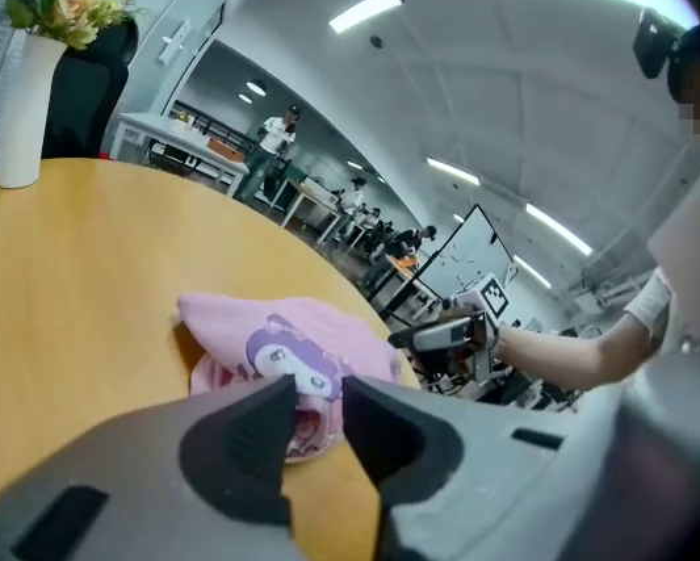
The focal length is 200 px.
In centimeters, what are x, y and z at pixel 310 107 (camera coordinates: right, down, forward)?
(-63.9, -324.4, 292.4)

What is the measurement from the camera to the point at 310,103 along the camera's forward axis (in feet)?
9.216

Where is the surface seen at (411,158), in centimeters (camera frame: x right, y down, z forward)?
(153.5, -289.6, 425.5)

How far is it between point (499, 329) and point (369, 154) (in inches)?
181.72

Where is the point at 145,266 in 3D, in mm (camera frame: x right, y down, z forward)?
(-269, -19, 181)

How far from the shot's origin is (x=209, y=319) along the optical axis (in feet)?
0.494

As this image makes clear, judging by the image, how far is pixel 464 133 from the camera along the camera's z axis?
3.063 m

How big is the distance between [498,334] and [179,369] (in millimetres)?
398

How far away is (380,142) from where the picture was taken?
3812 millimetres

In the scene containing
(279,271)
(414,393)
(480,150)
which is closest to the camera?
(414,393)

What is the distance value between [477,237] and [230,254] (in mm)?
2061

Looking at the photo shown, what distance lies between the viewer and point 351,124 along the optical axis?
3.351m

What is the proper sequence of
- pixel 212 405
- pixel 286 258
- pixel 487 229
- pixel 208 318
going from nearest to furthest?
pixel 212 405
pixel 208 318
pixel 286 258
pixel 487 229

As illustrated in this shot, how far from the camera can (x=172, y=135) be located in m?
0.770

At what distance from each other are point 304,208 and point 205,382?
13.587 ft

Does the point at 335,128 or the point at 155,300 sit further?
the point at 335,128

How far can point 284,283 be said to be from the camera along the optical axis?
39.8 centimetres

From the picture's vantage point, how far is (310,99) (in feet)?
9.027

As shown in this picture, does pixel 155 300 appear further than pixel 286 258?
No

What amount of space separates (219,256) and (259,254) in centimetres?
11.7

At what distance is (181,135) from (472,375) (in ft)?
5.937

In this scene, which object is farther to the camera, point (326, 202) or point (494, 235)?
point (326, 202)

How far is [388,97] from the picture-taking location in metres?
3.194
